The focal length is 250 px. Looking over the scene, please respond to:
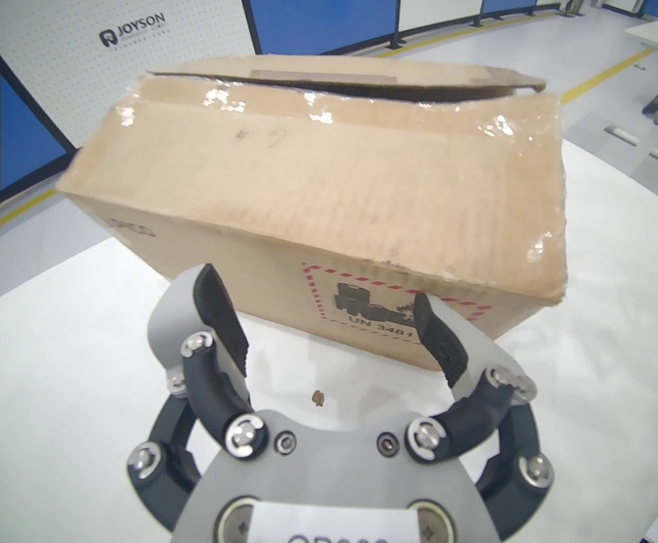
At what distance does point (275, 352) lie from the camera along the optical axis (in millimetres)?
249

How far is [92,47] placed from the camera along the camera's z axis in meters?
1.256

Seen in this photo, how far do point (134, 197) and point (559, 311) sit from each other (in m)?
0.379

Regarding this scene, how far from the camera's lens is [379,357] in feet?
0.782

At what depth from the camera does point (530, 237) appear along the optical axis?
94 mm

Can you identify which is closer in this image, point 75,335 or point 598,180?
point 75,335

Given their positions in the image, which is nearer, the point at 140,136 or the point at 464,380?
the point at 464,380

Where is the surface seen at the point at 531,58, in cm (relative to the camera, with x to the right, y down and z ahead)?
(182.9, -198.8, 205.5)

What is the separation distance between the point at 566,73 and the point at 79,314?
132.15 inches

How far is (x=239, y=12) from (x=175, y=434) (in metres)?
2.448

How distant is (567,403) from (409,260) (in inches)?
9.38

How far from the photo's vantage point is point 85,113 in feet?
4.720

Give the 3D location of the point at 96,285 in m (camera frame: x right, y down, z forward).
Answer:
(-0.320, 0.019, 0.312)

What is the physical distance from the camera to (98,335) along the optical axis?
274mm

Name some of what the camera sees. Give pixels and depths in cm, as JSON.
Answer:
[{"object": "small brown crumb", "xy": [316, 397], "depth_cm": 22.2}]

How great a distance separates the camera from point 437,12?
228.5 cm

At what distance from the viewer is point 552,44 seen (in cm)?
227.0

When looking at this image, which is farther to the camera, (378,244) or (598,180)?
(598,180)
